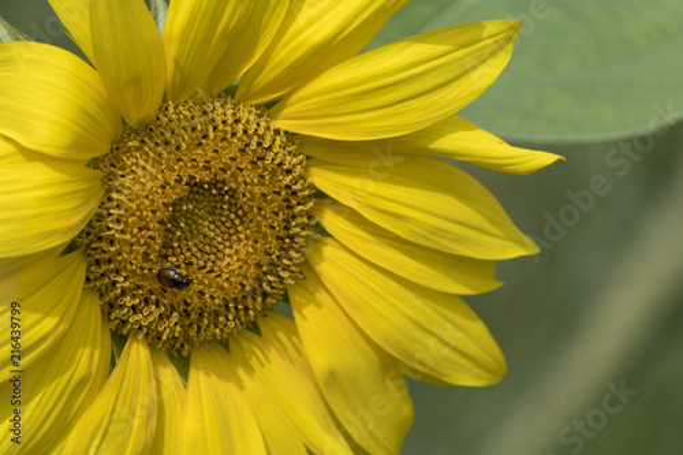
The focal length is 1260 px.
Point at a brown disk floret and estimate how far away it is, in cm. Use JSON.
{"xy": [197, 223], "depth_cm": 28.1}
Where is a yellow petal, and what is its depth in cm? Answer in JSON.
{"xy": [433, 144], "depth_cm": 26.3}
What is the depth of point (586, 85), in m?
0.299
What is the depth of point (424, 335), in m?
0.276
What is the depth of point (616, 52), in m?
0.301
